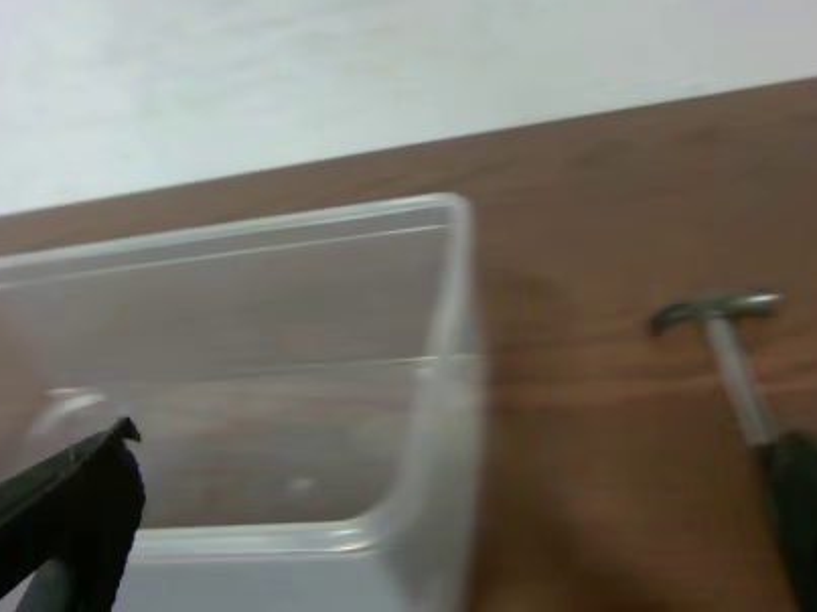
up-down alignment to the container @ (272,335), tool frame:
13.4 centimetres down
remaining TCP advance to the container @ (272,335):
25.0 centimetres
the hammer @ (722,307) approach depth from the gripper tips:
23.3 centimetres
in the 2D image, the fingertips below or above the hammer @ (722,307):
below
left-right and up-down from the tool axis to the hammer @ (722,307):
14.4 centimetres right / 10.4 centimetres down
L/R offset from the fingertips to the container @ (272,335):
10.3 centimetres left
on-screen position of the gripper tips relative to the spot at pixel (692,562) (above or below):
above
